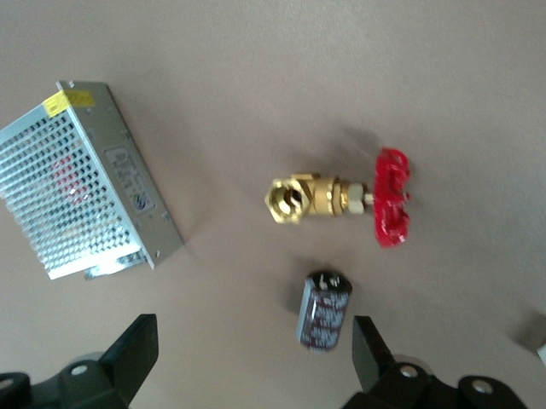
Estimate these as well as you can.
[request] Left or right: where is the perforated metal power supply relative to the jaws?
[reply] left
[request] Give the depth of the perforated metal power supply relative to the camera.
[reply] 8.6 inches
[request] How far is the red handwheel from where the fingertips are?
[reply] 3.7 inches
